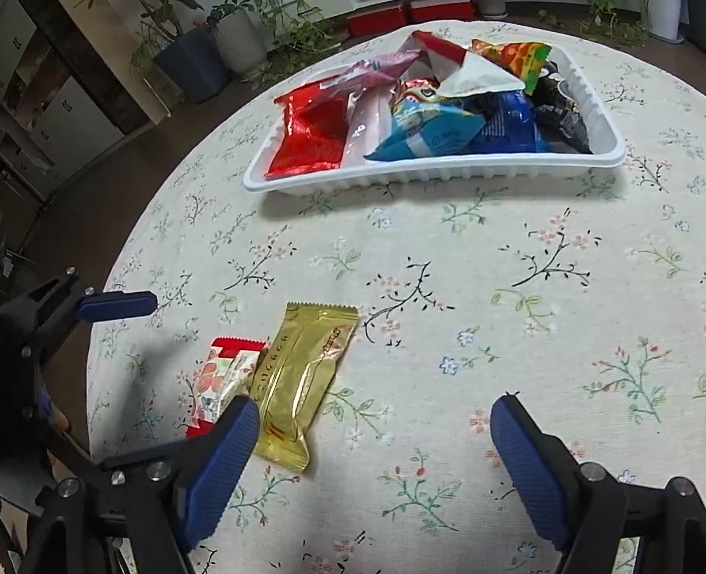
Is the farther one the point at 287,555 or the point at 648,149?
the point at 648,149

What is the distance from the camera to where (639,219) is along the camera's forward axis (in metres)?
0.150

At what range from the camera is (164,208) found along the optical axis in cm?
36.6

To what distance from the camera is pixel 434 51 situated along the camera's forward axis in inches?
8.45

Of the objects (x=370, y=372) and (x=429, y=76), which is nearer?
(x=370, y=372)

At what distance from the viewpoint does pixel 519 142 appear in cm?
19.1

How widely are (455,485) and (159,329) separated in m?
0.248

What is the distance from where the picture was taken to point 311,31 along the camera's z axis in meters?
1.548

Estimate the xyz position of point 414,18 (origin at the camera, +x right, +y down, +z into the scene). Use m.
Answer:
(0.307, -1.476, 1.500)

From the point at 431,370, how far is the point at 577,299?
81 millimetres

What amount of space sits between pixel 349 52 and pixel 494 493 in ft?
1.697

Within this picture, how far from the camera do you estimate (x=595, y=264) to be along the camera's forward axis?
0.492 feet

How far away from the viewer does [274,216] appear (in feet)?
0.887

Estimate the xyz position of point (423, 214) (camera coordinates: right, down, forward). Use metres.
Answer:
(0.042, -0.044, 0.206)

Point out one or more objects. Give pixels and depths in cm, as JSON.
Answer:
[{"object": "gold snack packet", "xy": [303, 379], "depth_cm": 16.4}, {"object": "floral tablecloth", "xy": [545, 321], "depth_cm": 14.7}, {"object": "red-and-white fruit-print packet", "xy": [222, 376], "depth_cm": 19.7}, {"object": "white tray", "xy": [429, 174], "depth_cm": 21.2}]

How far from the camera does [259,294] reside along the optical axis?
0.760 ft

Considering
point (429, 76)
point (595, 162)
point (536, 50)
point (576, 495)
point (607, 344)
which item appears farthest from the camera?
point (429, 76)

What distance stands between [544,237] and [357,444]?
5.67 inches
